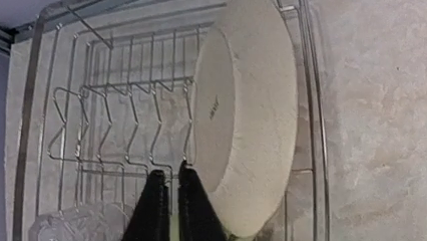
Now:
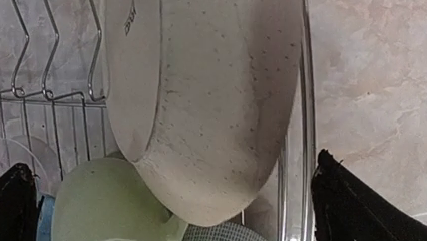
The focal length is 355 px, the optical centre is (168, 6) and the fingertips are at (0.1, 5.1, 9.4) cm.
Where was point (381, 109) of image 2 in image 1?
[394, 177]
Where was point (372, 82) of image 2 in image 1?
[386, 156]
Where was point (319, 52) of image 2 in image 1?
[345, 137]
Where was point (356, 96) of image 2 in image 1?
[374, 168]
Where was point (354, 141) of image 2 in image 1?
[373, 202]
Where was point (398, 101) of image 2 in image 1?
[407, 170]
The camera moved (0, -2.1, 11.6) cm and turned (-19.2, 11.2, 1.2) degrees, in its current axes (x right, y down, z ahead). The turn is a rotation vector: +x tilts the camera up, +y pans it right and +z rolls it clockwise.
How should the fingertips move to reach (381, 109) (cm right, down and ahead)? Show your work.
Same point in image 1: (394, 177)
Lens distortion: too large to triangulate
Depth: about 22.7 cm
Right of the camera: about 16.1 cm
Down from the camera: about 7.8 cm
Offset = (right, down, depth) - fingertips = (16.1, 7.8, 22.7) - (0.1, 5.1, 9.4) = (16.0, 2.7, 13.3) cm
Between the fingers? no
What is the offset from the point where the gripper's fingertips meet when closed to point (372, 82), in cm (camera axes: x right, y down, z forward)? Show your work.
Same point in image 1: (386, 156)
Lens distortion: too large to triangulate
Depth: about 23.2 cm
Right of the camera: about 15.3 cm
Down from the camera: about 5.7 cm
Offset = (right, down, depth) - fingertips = (15.3, 5.7, 23.2) - (0.1, 5.1, 9.4) = (15.2, 0.6, 13.8) cm
Between the fingers? no
